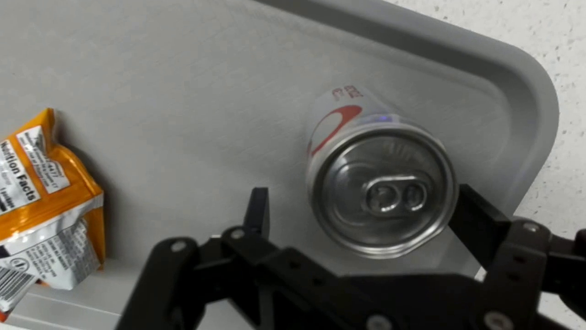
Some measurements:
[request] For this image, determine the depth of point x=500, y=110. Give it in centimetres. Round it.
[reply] 22 cm
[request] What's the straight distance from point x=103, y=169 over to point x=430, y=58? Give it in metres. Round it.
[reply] 0.23 m
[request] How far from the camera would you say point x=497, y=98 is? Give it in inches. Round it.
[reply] 8 in
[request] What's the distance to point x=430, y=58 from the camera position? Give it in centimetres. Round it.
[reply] 21 cm
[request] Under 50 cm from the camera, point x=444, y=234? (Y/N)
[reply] Y
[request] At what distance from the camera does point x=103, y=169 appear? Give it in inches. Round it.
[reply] 9 in
